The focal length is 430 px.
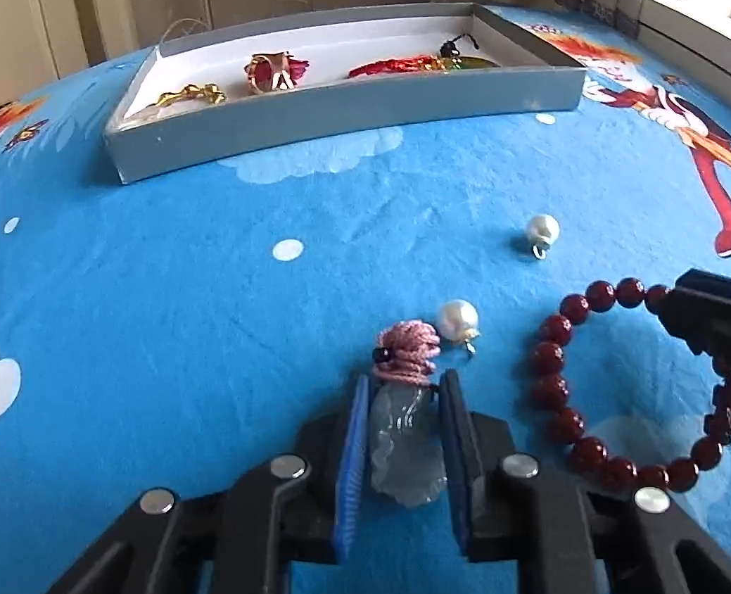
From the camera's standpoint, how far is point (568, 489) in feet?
0.22

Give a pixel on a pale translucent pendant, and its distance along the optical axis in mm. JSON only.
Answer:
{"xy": [407, 448], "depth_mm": 117}

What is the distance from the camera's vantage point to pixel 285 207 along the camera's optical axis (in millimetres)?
193

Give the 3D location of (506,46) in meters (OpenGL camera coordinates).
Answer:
(0.114, 0.209, -0.304)

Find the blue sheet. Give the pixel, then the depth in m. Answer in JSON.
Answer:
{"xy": [160, 324], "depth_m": 0.155}

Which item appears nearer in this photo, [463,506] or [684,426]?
[463,506]

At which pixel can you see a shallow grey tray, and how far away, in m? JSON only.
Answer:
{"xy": [336, 111], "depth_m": 0.218}

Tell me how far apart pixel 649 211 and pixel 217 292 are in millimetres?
210

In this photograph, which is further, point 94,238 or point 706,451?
point 94,238

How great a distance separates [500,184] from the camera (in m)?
0.20

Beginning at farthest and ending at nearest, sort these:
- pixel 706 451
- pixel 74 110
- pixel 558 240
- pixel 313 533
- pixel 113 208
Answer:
pixel 74 110, pixel 113 208, pixel 558 240, pixel 706 451, pixel 313 533

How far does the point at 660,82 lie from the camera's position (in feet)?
1.02

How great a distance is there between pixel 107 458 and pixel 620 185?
26.5cm

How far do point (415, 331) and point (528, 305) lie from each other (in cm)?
5.2

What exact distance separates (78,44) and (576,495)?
1076mm

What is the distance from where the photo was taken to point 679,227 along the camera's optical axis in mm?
180

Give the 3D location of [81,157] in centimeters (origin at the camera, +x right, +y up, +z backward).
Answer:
(-19.7, 9.2, -24.0)

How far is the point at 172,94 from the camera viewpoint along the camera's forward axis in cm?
26.8

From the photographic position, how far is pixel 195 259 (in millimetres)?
175

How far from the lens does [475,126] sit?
23.5 centimetres
